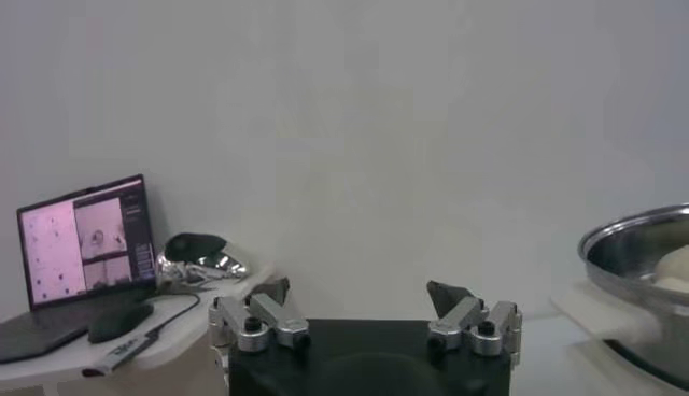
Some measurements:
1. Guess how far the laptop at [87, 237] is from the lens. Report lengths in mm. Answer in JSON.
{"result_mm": 780}
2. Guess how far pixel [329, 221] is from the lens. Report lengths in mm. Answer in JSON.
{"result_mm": 706}
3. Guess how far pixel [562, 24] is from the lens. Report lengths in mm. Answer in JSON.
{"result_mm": 602}
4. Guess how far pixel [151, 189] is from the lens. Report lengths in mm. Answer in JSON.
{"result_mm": 772}
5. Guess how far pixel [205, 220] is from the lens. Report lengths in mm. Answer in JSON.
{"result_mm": 755}
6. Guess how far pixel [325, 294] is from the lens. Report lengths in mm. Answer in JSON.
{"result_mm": 722}
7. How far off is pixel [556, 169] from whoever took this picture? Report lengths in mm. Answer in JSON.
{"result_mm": 624}
